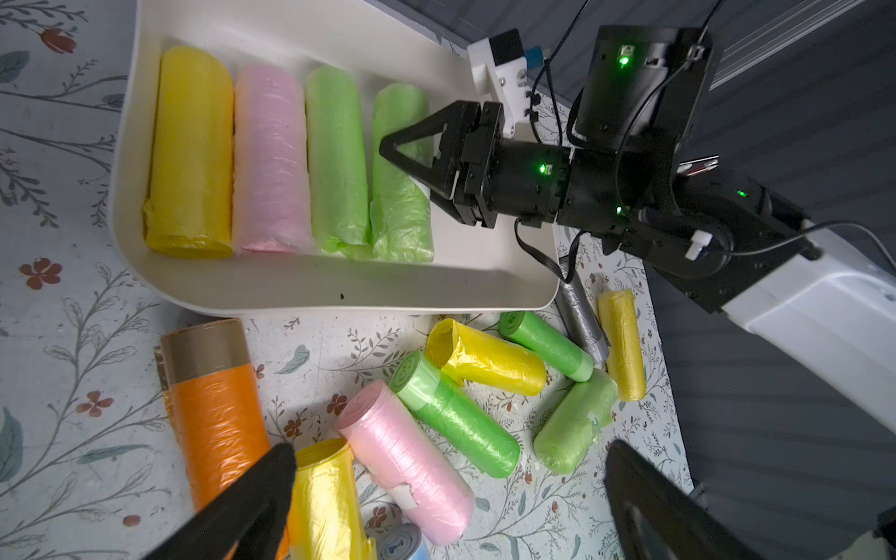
**Question:** Quick one: is the green roll at (427, 391) leftward of the tool tip?
**Answer:** yes

**Question:** How far forward until the jaws are level with the green roll at (427, 391)? In cm, please. Tell me briefly.
**Answer:** 13.9 cm forward.

**Question:** vertical distance from gripper axis to the pink roll at (402, 459) (end-effector frame)? In cm, please. Tell me briefly.
**Answer:** Estimate: 13.5 cm down.

**Question:** Does the end effector have to travel left to line up with the pink roll at (402, 459)?
**Answer:** yes

